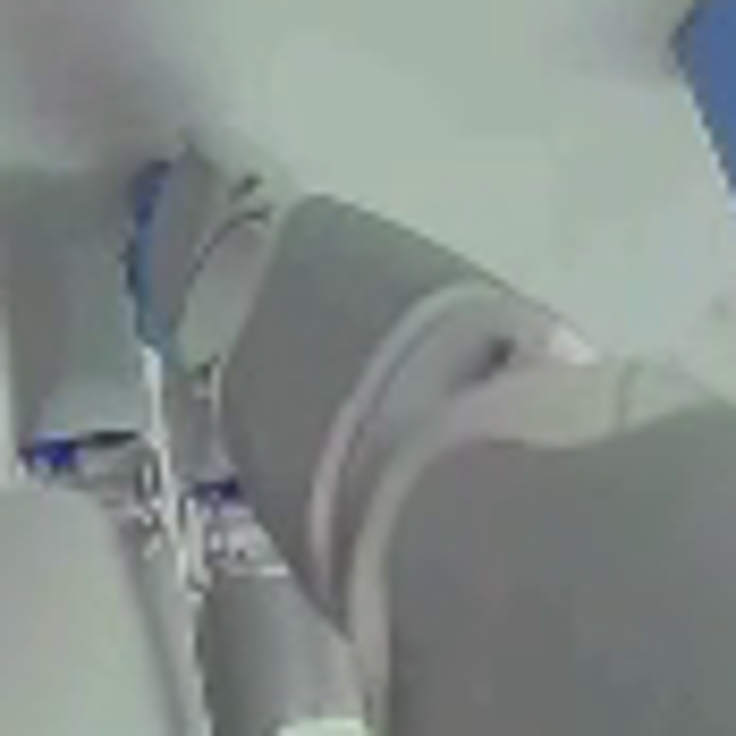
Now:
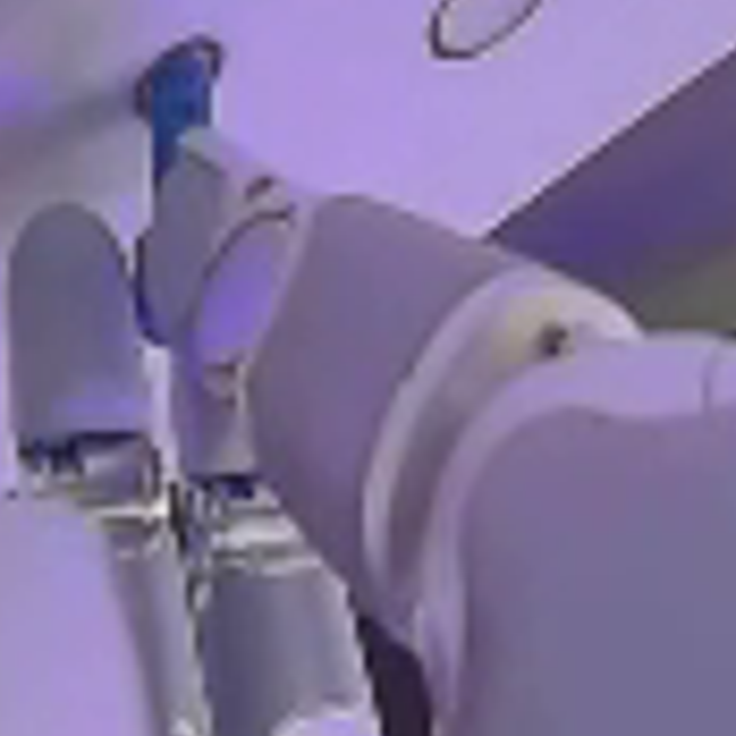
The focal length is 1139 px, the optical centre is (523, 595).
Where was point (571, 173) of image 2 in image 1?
out of view
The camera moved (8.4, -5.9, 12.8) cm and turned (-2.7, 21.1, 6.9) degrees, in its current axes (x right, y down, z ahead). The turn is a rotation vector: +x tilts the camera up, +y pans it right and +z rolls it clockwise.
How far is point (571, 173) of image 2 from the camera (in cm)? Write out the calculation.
Same point in image 1: out of view, so can't triangulate
Estimated depth ~ 26.1 cm
